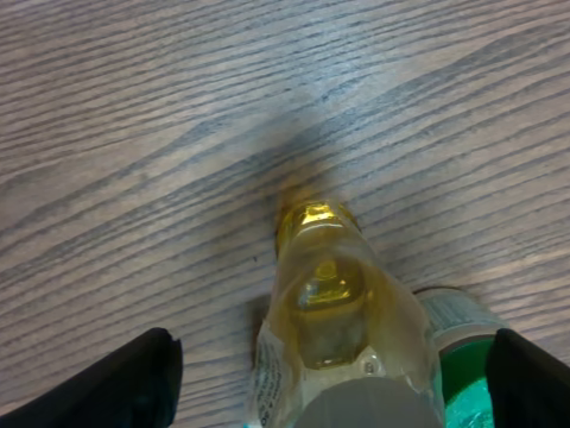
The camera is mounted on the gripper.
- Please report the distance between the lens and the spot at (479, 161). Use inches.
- about 7.8 inches
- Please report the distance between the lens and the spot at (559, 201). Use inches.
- about 7.9 inches
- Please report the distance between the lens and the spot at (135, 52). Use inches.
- about 7.8 inches
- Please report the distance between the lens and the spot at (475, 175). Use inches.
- about 7.9 inches
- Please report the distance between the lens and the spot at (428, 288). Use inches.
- about 8.4 inches
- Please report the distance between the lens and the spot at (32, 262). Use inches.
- about 8.6 inches
